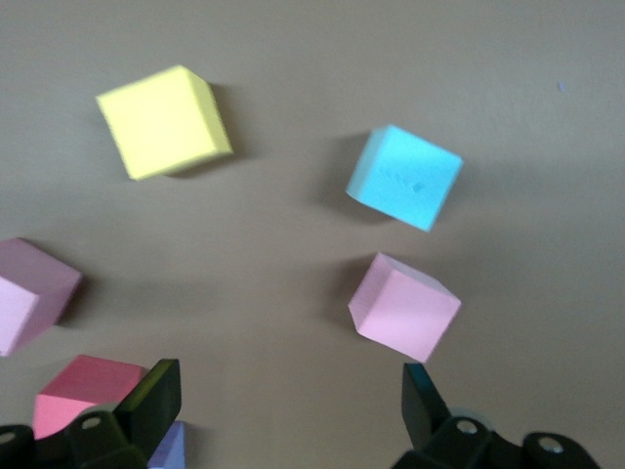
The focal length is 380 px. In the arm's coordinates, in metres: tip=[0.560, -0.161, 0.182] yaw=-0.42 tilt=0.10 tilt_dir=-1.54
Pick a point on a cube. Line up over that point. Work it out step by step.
Cube: pixel (163, 119)
Going straight down, the gripper lands at: (295, 270)
Error right in the picture ≈ -0.087 m
Error up in the picture ≈ 0.126 m
Picture right, in the arm's axes = (cos(yaw), sin(yaw)) = (cos(-0.42), sin(-0.42)) = (0.913, -0.408)
Picture up, in the arm's axes = (-sin(yaw), cos(yaw)) = (0.408, 0.913)
Move = error right · picture right + error up · picture up = -0.087 · (0.913, -0.408) + 0.126 · (0.408, 0.913) = (-0.028, 0.151) m
Goal = tip + move = (0.560, -0.161) + (-0.028, 0.151) = (0.532, -0.010) m
Length of the move = √((-0.028)² + 0.151²) = 0.154 m
Lined up before the move (within 0.02 m)? 0.154 ≥ 0.02, so no
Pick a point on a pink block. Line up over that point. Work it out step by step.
Pink block: pixel (402, 308)
Going straight down, the gripper lands at: (295, 270)
Error right in the picture ≈ 0.085 m
Error up in the picture ≈ -0.019 m
Picture right, in the arm's axes = (cos(yaw), sin(yaw)) = (cos(-0.42), sin(-0.42)) = (0.913, -0.408)
Picture up, in the arm's axes = (-sin(yaw), cos(yaw)) = (0.408, 0.913)
Move = error right · picture right + error up · picture up = 0.085 · (0.913, -0.408) + (-0.019) · (0.408, 0.913) = (0.070, -0.052) m
Goal = tip + move = (0.560, -0.161) + (0.070, -0.052) = (0.630, -0.213) m
Length of the move = √(0.070² + (-0.052)²) = 0.087 m
Lined up before the move (within 0.02 m)? 0.087 ≥ 0.02, so no
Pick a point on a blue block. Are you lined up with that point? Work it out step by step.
Blue block: pixel (170, 448)
Going straight down, the gripper lands at: (295, 270)
Error right in the picture ≈ -0.119 m
Error up in the picture ≈ -0.158 m
Picture right, in the arm's axes = (cos(yaw), sin(yaw)) = (cos(-0.42), sin(-0.42)) = (0.913, -0.408)
Picture up, in the arm's axes = (-sin(yaw), cos(yaw)) = (0.408, 0.913)
Move = error right · picture right + error up · picture up = -0.119 · (0.913, -0.408) + (-0.158) · (0.408, 0.913) = (-0.173, -0.096) m
Goal = tip + move = (0.560, -0.161) + (-0.173, -0.096) = (0.387, -0.257) m
Length of the move = √((-0.173)² + (-0.096)²) = 0.198 m
Lined up (within 0.02 m)? 0.198 ≥ 0.02, so no
